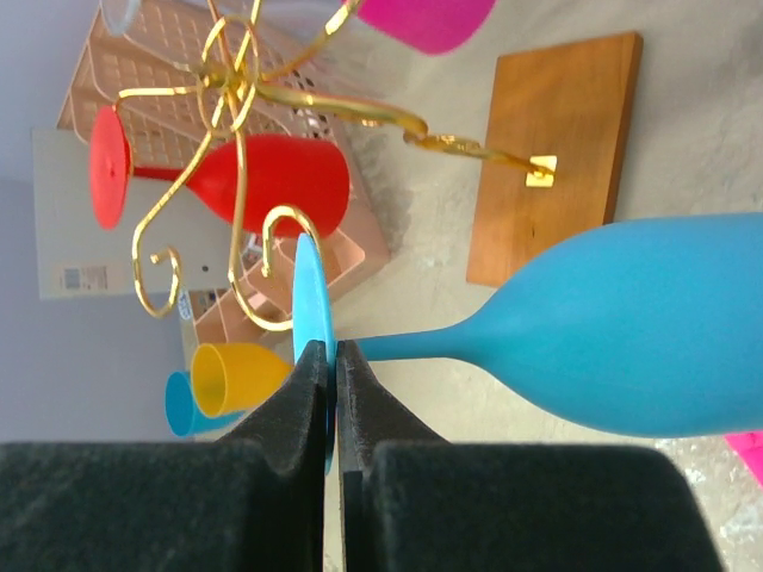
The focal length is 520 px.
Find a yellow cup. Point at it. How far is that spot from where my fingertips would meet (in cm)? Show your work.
Where the fingertips would meet: at (333, 347), depth ≈ 15.0 cm
Yellow cup: at (239, 372), depth ≈ 56.6 cm
Ahead = object depth − fingertip depth = 56.6 − 15.0 = 41.6 cm
Right of the fingertips ≈ -10.7 cm
Down from the fingertips ≈ 7.0 cm
Total distance = √(ahead² + right² + down²) = √(41.6² + (-10.7)² + 7.0²) = 43.5 cm
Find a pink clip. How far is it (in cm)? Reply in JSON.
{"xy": [758, 447], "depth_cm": 34.1}
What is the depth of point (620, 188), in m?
0.41
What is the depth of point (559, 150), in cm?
43.2
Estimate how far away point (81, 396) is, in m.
0.89
